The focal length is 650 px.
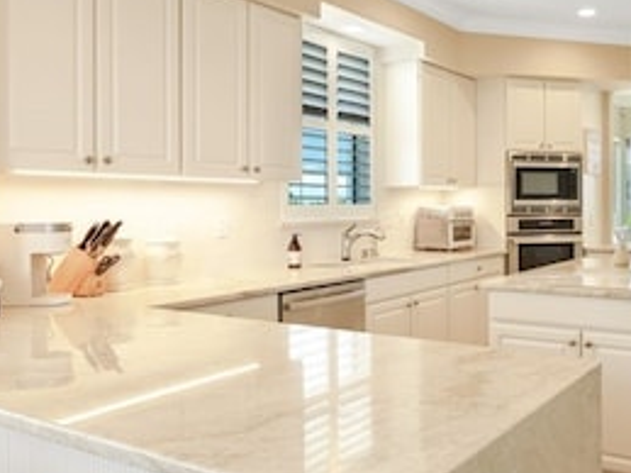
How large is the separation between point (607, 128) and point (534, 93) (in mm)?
1144

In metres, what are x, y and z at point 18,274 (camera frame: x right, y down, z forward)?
(-1.06, 0.13, 2.81)

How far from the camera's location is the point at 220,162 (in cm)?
352

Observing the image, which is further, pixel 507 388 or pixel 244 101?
pixel 244 101

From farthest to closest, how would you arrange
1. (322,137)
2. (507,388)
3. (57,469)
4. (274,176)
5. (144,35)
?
(322,137)
(274,176)
(144,35)
(57,469)
(507,388)

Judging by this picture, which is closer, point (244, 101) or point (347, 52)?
point (244, 101)

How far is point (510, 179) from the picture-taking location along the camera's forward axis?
17.6 ft

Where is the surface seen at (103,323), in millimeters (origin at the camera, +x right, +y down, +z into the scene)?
(-648, 275, 2377)

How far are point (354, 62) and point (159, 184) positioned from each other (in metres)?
1.90

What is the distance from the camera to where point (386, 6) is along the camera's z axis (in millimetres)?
4440

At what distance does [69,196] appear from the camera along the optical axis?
3.28 meters

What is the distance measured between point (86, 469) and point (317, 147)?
10.6 feet

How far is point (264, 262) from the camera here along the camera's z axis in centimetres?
410

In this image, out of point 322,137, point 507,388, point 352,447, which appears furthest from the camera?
point 322,137

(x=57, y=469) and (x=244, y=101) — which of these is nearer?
(x=57, y=469)

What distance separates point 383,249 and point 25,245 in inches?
110

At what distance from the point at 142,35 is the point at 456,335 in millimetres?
2848

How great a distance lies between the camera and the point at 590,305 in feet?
9.07

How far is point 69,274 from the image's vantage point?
3.10 metres

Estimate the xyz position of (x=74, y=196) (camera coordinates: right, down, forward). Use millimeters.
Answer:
(-1025, -194, 3291)

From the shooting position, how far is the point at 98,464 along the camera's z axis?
1.42 metres

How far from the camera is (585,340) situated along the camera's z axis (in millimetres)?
2781

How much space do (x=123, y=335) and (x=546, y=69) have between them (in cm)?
448
